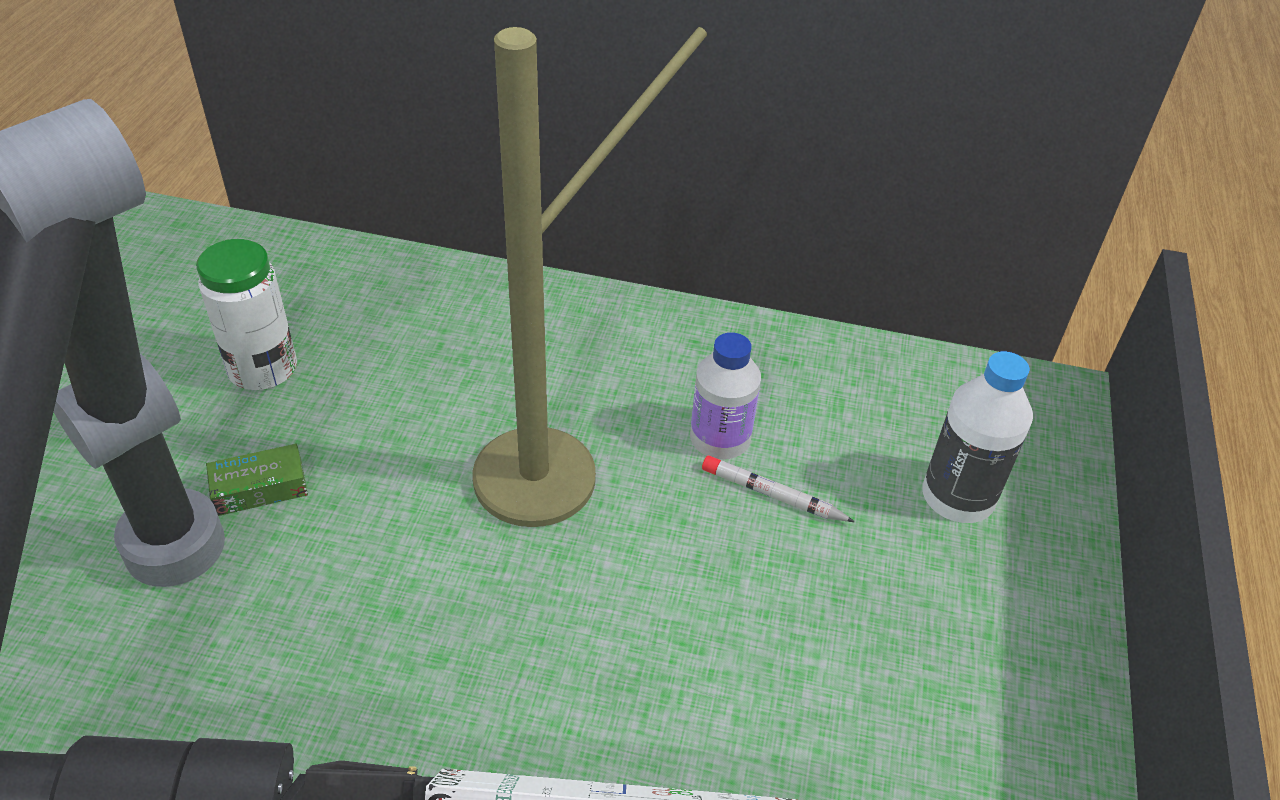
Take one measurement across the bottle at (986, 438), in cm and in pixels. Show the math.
True size ~ 5.9 cm
Edge pixels: (945, 421), (1018, 452)
Size in the image = sqrt((1018 - 945)**2 + (452 - 421)**2) = 79 px
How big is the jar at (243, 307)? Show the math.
True size ~ 13.3 cm
Edge pixels: (227, 240), (264, 388)
Size in the image = sqrt((264 - 227)**2 + (388 - 240)**2) = 153 px
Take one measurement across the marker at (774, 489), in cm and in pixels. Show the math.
True size ~ 13.3 cm
Edge pixels: (703, 461), (854, 521)
Size in the image = sqrt((854 - 703)**2 + (521 - 461)**2) = 162 px
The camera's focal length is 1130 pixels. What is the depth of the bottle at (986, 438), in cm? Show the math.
Distance from the camera = focal length * true size / size in the image = 1130 * 5.9 / 79 = 84.4 cm
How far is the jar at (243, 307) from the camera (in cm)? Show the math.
Distance from the camera = focal length * true size / size in the image = 1130 * 13.3 / 153 = 98.2 cm
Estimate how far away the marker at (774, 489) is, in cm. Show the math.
Distance from the camera = focal length * true size / size in the image = 1130 * 13.3 / 162 = 92.8 cm
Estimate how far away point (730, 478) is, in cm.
94.1
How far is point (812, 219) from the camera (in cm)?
133.7
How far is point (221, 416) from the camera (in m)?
0.977
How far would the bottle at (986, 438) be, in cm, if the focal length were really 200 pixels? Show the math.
Distance from the camera = focal length * true size / size in the image = 200 * 5.9 / 79 = 14.9 cm
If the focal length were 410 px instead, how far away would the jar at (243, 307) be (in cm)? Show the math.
Distance from the camera = focal length * true size / size in the image = 410 * 13.3 / 153 = 35.6 cm
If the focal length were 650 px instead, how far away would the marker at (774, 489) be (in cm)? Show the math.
Distance from the camera = focal length * true size / size in the image = 650 * 13.3 / 162 = 53.4 cm
